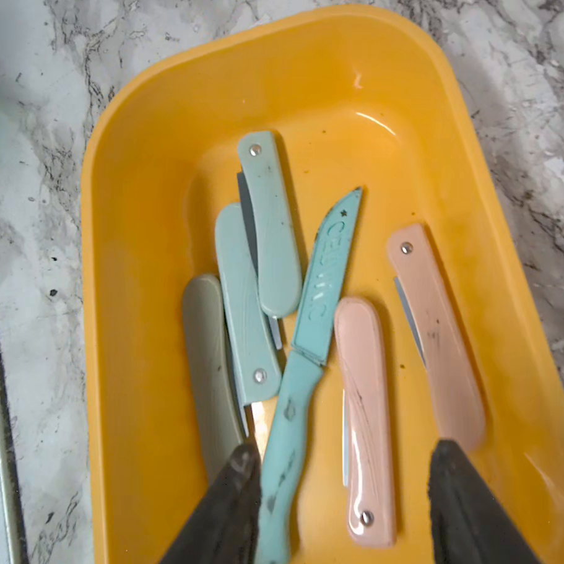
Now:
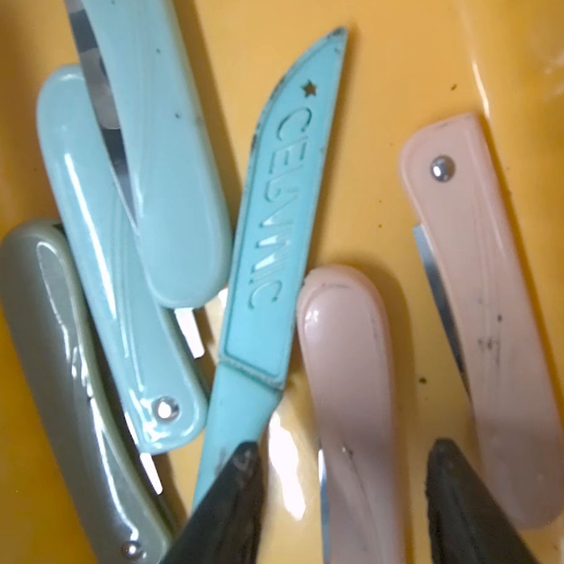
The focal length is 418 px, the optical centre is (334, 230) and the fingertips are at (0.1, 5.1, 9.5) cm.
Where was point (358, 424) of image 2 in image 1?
[365, 380]
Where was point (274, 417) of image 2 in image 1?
[319, 382]
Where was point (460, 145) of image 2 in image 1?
[415, 237]
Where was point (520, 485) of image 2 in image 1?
[454, 414]
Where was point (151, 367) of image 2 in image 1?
[255, 351]
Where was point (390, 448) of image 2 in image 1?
[382, 394]
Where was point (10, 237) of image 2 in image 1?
[192, 281]
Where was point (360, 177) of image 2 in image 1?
[367, 254]
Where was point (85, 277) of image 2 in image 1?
[226, 302]
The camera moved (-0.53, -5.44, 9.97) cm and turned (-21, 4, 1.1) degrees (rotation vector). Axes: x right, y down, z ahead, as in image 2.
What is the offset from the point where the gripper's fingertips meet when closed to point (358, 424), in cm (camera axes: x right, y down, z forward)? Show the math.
In image 1: (365, 380)
Lens distortion: small
Corrected for the turn = (365, 380) rotated by (21, -4, -1.1) degrees = (336, 220)
Shift in y = 220 - 424 = -204 px
Pixels from centre = 220 - 230 = -10 px
Depth = (focal length * move down - pixels from centre * move ahead) / shift = (418 * (-5.44) - (-10) * 9.97) / (-204) = (-2273.92 - (-99.7)) / (-204) = -2174.22 / (-204) = 10.7 cm
Right of the camera ~ 0.6 cm
Down from the camera ~ 4.6 cm
From the fingertips = (right, down, depth) - fingertips = (0.6, 4.6, 10.7) - (0.1, 5.1, 9.5) = (0.5, -0.5, 1.2) cm
Between the fingers? maybe
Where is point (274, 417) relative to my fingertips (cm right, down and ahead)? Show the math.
In image 1: (319, 382)
Lens distortion: small
Corrected for the turn = (319, 382) rotated by (21, -4, -1.1) degrees = (292, 223)
Shift in y = 223 - 417 = -194 px
Pixels from centre = 223 - 230 = -7 px
Depth = (focal length * move down - pixels from centre * move ahead) / shift = (418 * (-5.44) - (-7) * 9.97) / (-194) = (-2273.92 - (-69.79)) / (-194) = -2204.13 / (-194) = 11.4 cm
Right of the camera ~ -1.6 cm
Down from the camera ~ 4.7 cm
From the fingertips = (right, down, depth) - fingertips = (-1.6, 4.7, 11.4) - (0.1, 5.1, 9.5) = (-1.7, -0.4, 1.9) cm
Between the fingers? no
